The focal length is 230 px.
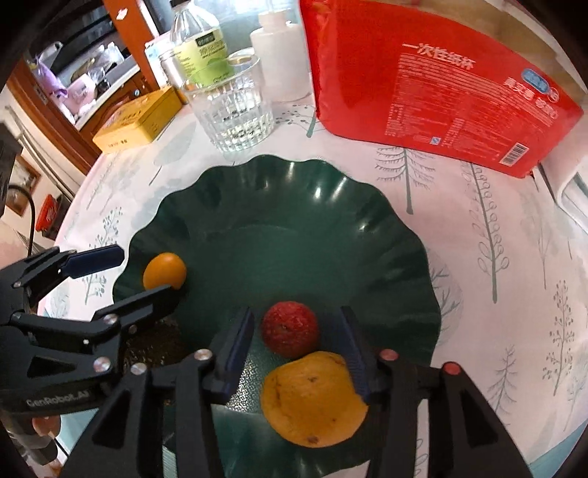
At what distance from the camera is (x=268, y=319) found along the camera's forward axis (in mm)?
122

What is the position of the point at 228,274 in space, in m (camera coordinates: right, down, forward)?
(-0.049, 0.016, 0.159)

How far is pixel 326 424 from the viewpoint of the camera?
0.076 meters

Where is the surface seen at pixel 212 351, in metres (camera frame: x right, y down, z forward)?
(-0.034, 0.040, 0.081)

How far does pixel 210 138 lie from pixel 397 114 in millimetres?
191

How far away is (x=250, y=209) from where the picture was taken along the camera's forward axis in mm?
173

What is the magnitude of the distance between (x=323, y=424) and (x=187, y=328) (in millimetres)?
118

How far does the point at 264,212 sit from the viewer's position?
0.171 meters

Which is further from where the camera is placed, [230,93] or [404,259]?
[230,93]

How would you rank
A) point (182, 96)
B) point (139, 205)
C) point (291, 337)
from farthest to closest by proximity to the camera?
point (182, 96)
point (139, 205)
point (291, 337)

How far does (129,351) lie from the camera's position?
0.091 meters

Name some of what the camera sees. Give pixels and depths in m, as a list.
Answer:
- lemon (312,399): 0.082 m
- lychee (290,329): 0.114 m

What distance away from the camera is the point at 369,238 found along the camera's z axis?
0.144 metres

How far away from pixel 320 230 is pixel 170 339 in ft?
0.408

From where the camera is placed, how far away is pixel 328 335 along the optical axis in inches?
5.27

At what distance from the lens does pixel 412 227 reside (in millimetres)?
160

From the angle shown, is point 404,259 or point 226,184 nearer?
point 404,259

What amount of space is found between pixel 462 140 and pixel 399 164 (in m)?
0.074
